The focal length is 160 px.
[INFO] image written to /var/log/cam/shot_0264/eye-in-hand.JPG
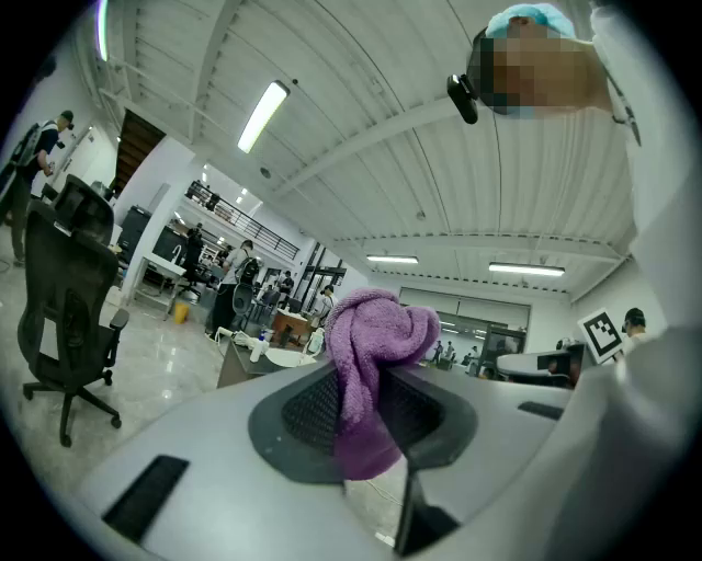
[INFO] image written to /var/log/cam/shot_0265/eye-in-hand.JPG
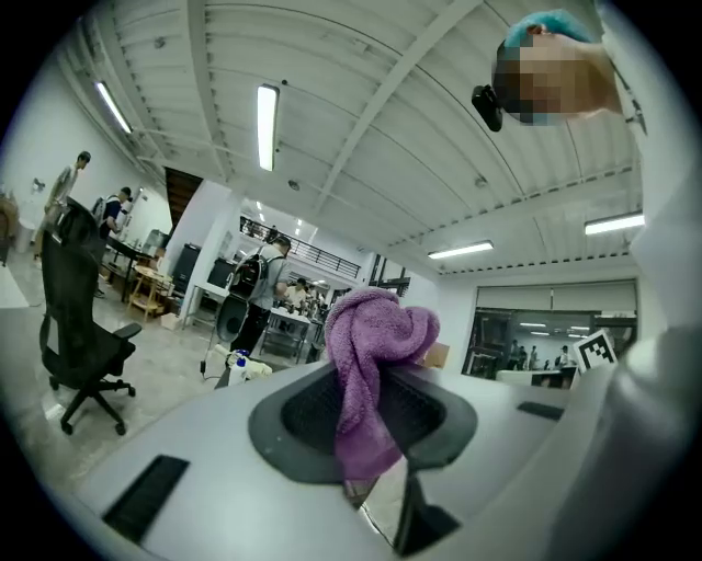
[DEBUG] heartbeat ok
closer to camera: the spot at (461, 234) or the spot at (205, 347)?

spot at (205, 347)

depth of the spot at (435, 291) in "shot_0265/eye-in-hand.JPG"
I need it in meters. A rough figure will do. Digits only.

4.5

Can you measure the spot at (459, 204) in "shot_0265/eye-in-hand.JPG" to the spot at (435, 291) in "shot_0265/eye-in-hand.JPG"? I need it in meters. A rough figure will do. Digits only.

3.1

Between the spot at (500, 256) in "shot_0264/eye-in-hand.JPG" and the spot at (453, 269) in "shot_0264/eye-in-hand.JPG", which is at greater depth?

spot at (453, 269) in "shot_0264/eye-in-hand.JPG"

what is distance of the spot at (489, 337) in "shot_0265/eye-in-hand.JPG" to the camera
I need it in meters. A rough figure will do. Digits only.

3.0

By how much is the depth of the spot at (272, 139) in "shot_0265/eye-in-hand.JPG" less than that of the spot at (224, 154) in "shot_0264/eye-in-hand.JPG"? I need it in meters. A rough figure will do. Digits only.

0.7

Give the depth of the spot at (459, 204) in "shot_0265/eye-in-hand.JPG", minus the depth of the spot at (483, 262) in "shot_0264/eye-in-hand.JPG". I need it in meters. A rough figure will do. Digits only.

-0.8

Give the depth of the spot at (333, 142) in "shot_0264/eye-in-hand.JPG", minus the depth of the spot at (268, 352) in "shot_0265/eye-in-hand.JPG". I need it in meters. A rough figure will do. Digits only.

-1.0

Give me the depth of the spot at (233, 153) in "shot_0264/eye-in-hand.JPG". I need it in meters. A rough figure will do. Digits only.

2.0

